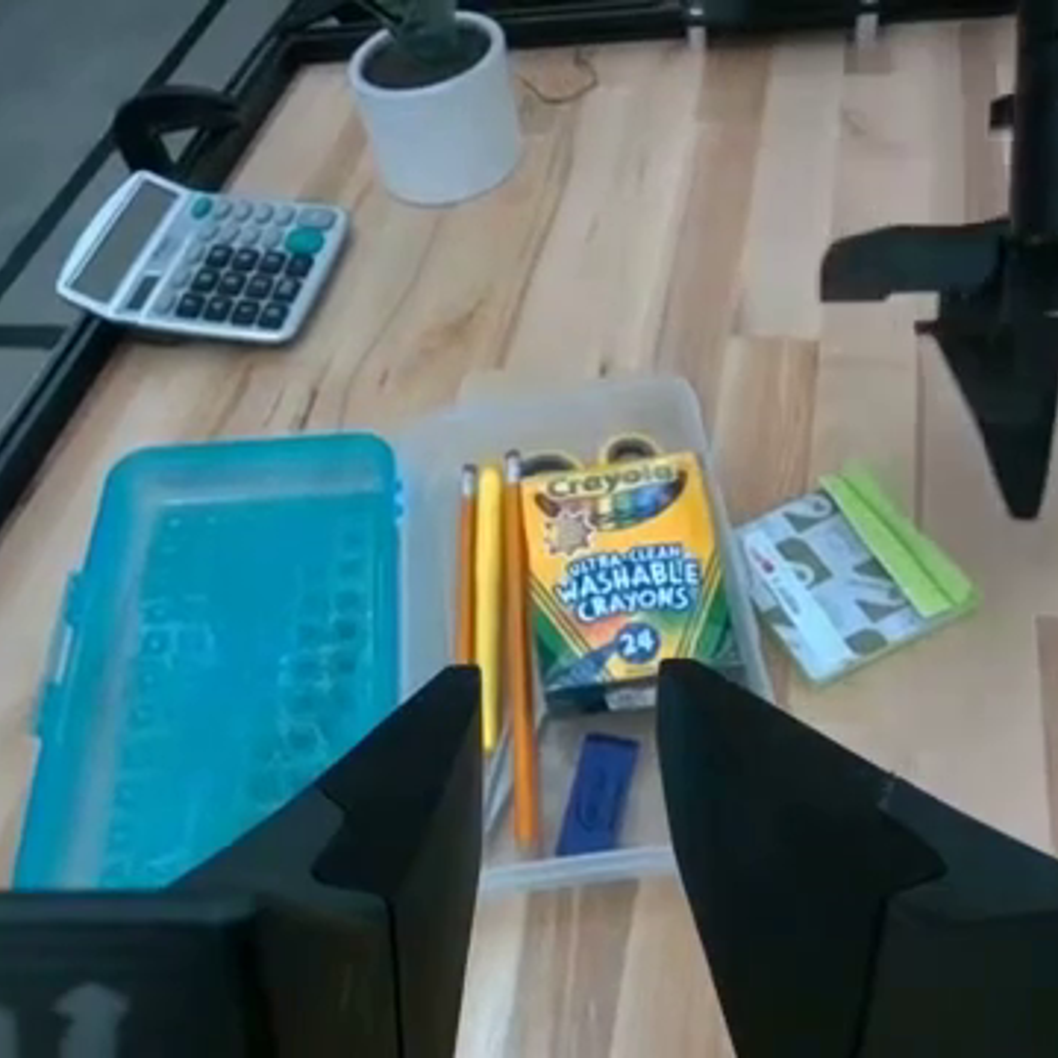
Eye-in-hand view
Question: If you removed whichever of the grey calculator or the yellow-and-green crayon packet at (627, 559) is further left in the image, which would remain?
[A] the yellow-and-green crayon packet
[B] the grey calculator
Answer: [A] the yellow-and-green crayon packet

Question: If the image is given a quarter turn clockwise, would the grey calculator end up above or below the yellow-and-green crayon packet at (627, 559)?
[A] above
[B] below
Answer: [A] above

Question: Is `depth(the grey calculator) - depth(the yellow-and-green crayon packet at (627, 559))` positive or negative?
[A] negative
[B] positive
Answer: [B] positive

